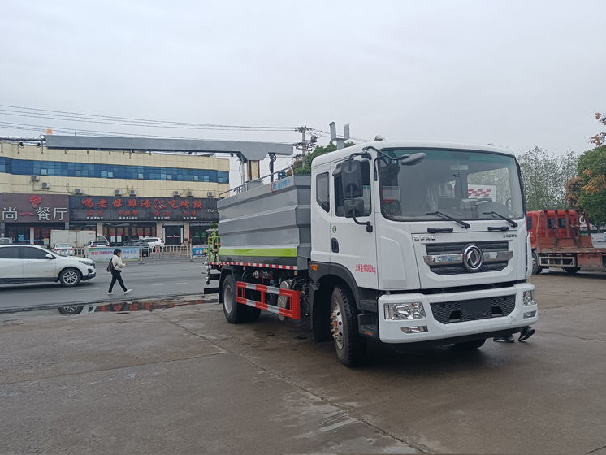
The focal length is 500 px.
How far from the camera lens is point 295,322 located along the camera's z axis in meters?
10.1

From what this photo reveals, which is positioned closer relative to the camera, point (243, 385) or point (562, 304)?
point (243, 385)

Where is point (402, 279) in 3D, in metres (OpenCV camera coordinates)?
(1.09, 0.57, 5.45)

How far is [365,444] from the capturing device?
406cm

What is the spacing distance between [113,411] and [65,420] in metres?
0.45

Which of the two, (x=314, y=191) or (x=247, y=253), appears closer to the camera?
(x=314, y=191)

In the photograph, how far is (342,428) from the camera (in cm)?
441

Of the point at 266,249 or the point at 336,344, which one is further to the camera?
the point at 266,249

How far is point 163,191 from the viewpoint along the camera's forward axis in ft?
168

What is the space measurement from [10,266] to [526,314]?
17.1 metres

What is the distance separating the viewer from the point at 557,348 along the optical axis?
23.3 feet

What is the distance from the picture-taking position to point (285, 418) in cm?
473

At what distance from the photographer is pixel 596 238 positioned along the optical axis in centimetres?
2040

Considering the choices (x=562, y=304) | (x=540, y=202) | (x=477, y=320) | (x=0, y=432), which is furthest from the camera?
(x=540, y=202)

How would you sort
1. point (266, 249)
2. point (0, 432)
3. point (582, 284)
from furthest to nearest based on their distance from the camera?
point (582, 284) → point (266, 249) → point (0, 432)

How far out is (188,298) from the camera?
14.8 metres

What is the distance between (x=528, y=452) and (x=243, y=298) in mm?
6497

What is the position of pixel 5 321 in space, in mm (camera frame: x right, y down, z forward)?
(-6786, 2139, 11307)

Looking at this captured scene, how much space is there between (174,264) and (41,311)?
729 inches

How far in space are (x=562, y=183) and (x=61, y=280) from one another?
29930mm

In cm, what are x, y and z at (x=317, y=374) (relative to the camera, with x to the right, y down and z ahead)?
(18, 184, 618)

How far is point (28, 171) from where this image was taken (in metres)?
47.2

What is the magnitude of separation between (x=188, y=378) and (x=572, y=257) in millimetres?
16100
